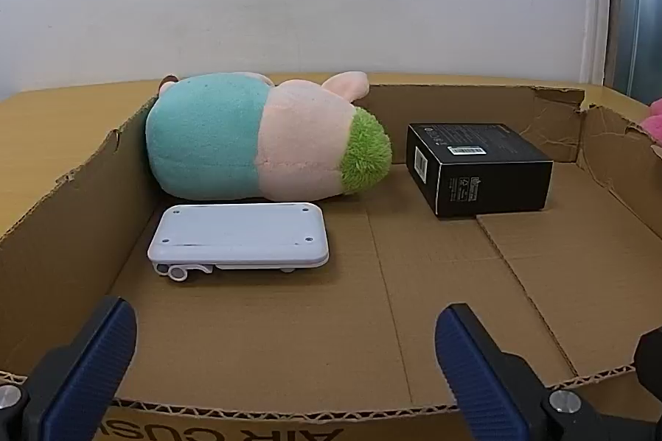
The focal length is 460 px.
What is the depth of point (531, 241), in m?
0.293
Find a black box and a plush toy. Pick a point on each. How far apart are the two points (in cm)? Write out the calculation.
Black box: at (467, 168), depth ~ 31.3 cm
Plush toy: at (222, 135), depth ~ 31.2 cm
Offset in the image plane ~ 17.8 cm
Depth offset = 31.3 - 31.2 = 0.1 cm
Total distance = sqrt(offset in the image plane**2 + depth offset**2) = sqrt(17.8**2 + 0.1**2) = 17.8 cm
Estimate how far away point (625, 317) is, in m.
0.208
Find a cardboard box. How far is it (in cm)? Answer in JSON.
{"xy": [271, 394], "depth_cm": 18.9}
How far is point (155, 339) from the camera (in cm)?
21.9
